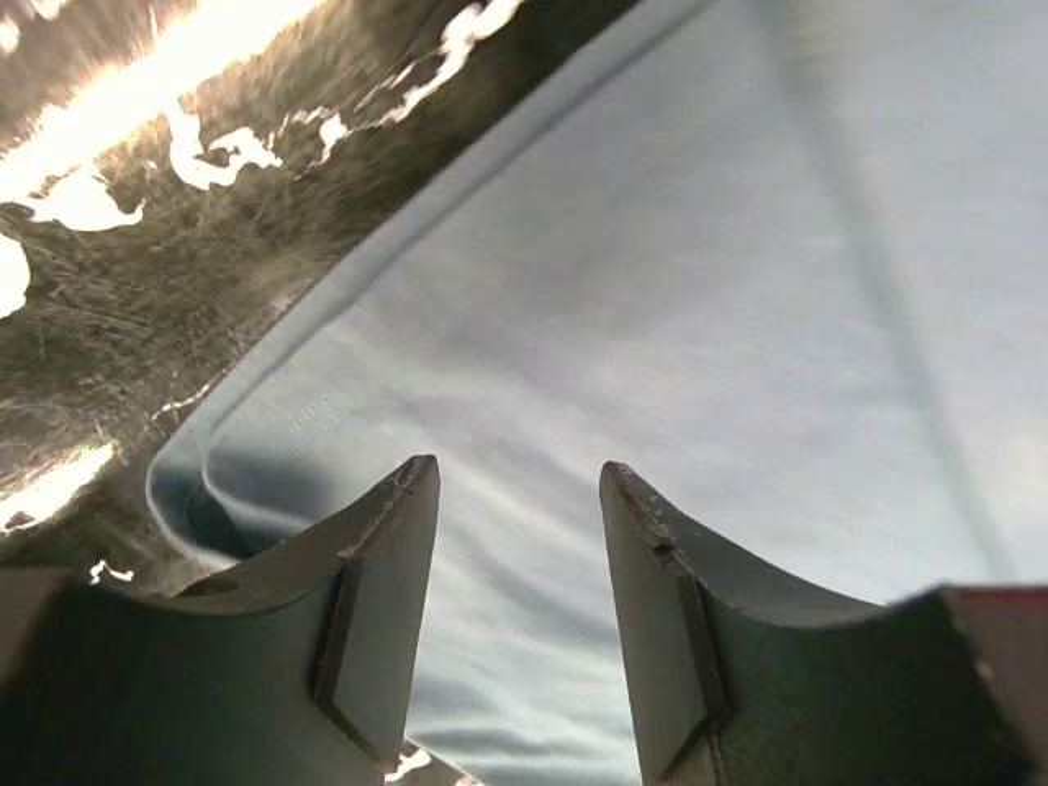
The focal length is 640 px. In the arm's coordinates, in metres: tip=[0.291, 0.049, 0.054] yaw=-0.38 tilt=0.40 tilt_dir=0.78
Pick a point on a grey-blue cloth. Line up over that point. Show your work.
Grey-blue cloth: at (750, 277)
Where the gripper would land: (494, 390)
Offset right in the image ~ 0.074 m
Offset up in the image ~ 0.033 m
Image right, in the arm's axes = (cos(yaw), sin(yaw)) = (cos(-0.38), sin(-0.38)) = (0.929, -0.371)
Image up, in the arm's axes = (-sin(yaw), cos(yaw)) = (0.371, 0.929)
Move = offset right * image right + offset up * image up = 0.074 * (0.929, -0.371) + 0.033 * (0.371, 0.929) = (0.081, 0.003) m
New position = tip + move = (0.291, 0.049) + (0.081, 0.003) = (0.372, 0.052) m
Length of the move = sqrt(0.081**2 + 0.003**2) = 0.081 m
Already lined up (within 0.02 m)? 0.081 >= 0.02, so no
